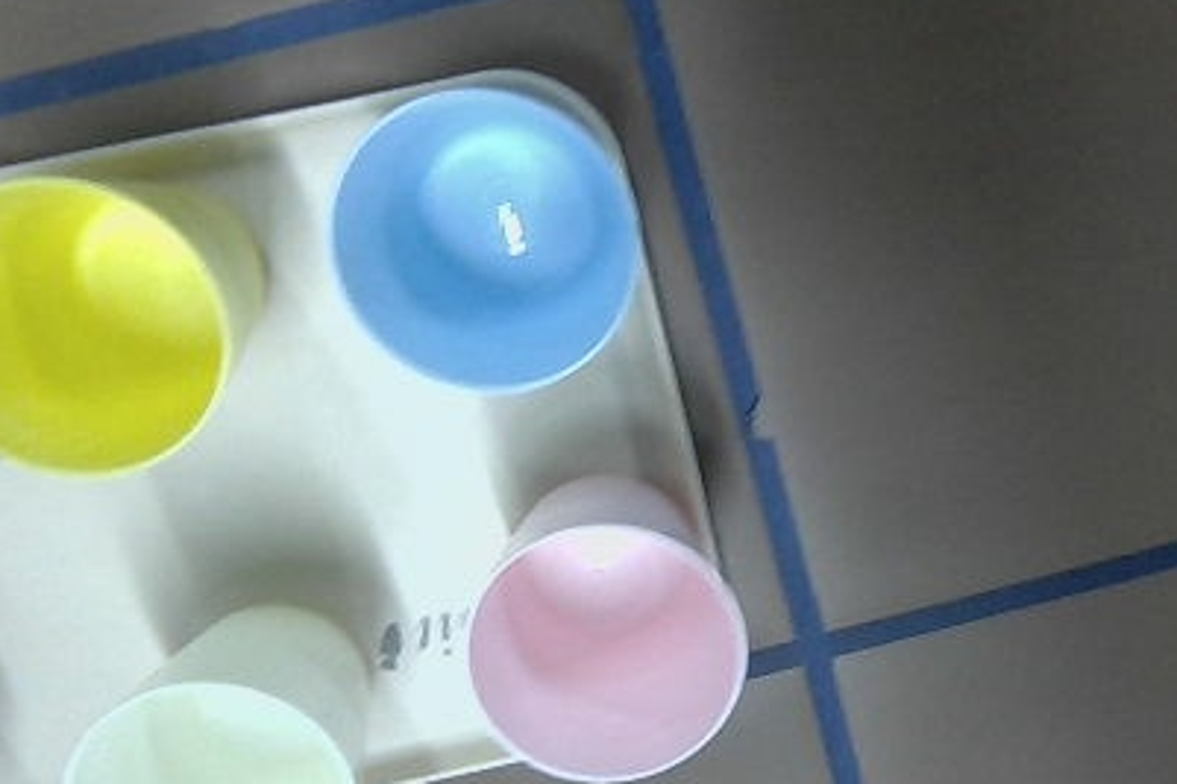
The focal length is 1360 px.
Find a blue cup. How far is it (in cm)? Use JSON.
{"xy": [488, 233], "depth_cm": 38.2}
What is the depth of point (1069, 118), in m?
0.432
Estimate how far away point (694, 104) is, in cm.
41.8
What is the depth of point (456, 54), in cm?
40.7
